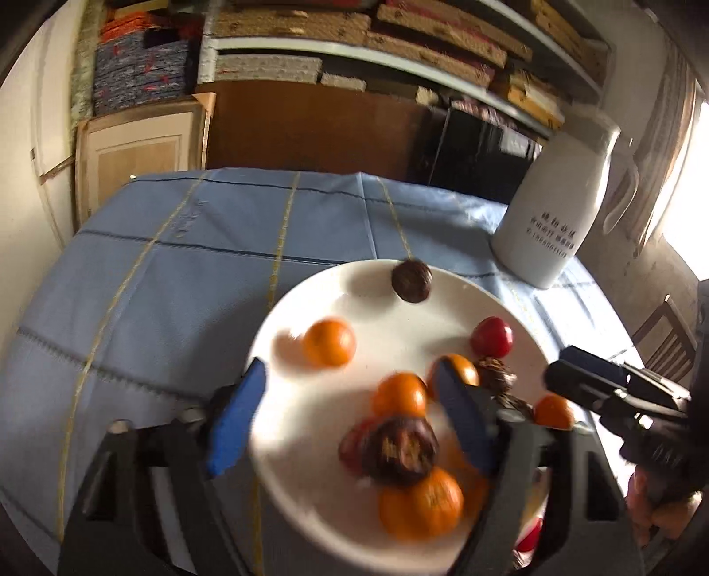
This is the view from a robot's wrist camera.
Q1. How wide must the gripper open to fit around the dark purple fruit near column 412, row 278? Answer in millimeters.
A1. It's about 35 millimeters across.

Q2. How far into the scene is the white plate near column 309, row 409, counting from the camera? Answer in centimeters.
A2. The white plate near column 309, row 409 sits about 16.6 centimeters away.

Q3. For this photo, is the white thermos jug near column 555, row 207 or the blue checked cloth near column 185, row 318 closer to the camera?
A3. The blue checked cloth sits closer.

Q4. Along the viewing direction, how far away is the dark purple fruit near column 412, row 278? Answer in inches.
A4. It's roughly 9.0 inches from the lens.

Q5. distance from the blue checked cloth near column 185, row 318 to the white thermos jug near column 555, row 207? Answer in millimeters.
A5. Estimated: 449 millimeters.

